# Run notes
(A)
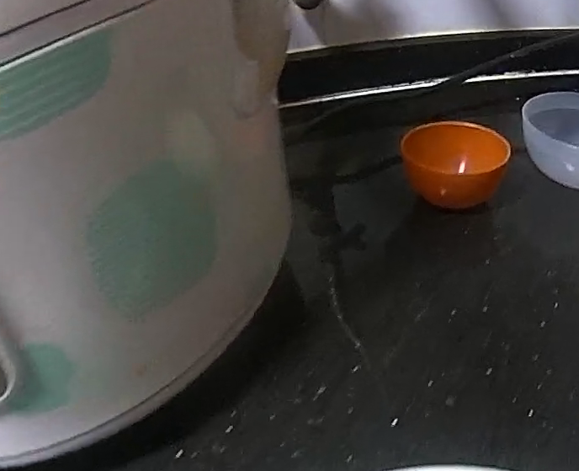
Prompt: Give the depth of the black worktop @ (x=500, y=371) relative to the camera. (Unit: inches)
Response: About 10.6 inches

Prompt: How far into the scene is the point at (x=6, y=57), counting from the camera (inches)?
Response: About 6.0 inches

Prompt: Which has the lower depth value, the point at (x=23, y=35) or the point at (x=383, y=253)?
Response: The point at (x=23, y=35)

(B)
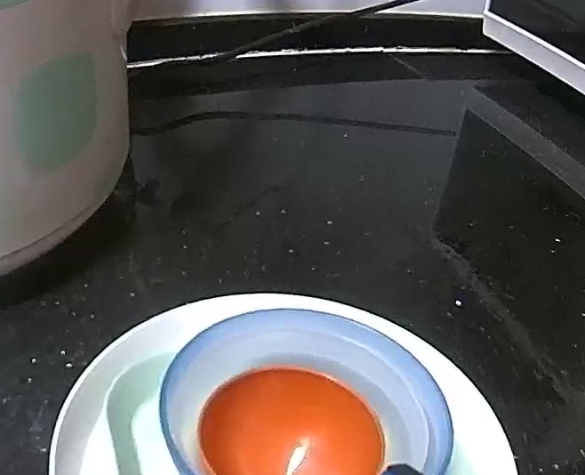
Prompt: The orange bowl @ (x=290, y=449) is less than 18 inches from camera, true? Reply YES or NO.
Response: YES

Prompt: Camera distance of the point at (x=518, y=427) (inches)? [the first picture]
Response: About 9.6 inches

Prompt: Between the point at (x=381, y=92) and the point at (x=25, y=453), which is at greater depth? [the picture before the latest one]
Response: The point at (x=381, y=92)

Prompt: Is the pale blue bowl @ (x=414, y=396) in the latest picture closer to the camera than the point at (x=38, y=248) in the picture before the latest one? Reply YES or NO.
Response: NO

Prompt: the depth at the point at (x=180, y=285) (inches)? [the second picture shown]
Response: About 13.7 inches

